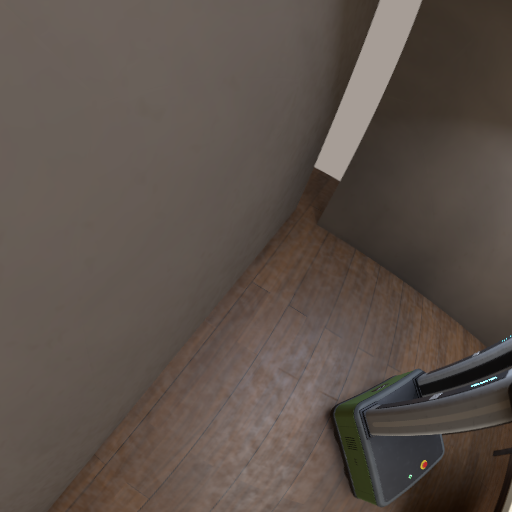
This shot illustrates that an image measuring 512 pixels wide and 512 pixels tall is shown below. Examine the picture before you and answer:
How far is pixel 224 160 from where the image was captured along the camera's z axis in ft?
1.435

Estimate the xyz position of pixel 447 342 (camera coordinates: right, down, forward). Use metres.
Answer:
(1.499, 0.677, 1.240)

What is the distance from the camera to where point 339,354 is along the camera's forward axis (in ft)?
3.558

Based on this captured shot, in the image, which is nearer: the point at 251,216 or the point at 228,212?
the point at 228,212

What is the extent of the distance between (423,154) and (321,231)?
35.66 inches

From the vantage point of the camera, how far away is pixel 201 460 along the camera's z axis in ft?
2.179

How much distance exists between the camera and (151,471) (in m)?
0.575

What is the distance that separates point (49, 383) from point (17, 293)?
8.99 inches

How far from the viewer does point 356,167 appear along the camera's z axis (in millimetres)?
1209

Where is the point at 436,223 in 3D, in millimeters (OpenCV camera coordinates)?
(1132, -204, 1101)

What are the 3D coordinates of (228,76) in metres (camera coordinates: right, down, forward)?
(-0.044, -0.284, 0.280)

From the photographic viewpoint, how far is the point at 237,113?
369mm

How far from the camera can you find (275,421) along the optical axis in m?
0.832

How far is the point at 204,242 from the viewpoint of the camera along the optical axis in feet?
1.917

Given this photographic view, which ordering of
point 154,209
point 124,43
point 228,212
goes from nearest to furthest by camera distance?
1. point 124,43
2. point 154,209
3. point 228,212

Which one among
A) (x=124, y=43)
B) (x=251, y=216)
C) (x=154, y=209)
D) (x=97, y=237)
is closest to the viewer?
(x=124, y=43)

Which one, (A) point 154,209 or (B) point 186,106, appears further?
(A) point 154,209

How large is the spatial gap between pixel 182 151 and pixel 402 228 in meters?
1.442

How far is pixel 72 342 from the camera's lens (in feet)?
0.915

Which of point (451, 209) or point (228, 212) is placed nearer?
point (228, 212)

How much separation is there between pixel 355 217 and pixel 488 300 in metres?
1.344

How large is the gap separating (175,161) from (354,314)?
4.206 feet

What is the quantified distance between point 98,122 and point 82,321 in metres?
0.302
